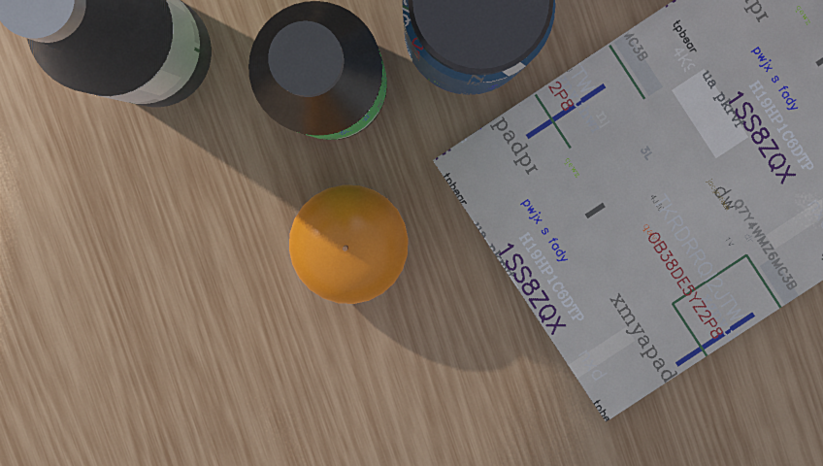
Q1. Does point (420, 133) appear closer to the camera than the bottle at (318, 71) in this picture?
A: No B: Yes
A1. A

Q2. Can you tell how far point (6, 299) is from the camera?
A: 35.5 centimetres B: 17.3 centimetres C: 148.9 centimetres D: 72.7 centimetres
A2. D

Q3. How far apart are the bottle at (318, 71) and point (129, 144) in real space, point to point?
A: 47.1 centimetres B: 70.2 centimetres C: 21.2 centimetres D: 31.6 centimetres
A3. C

